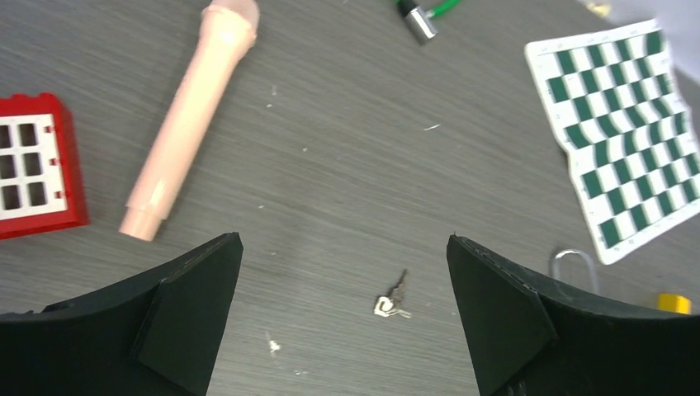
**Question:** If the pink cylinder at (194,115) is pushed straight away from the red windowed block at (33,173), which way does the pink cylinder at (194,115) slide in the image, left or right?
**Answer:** right

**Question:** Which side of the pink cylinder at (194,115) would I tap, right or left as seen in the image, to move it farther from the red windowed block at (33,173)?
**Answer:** left

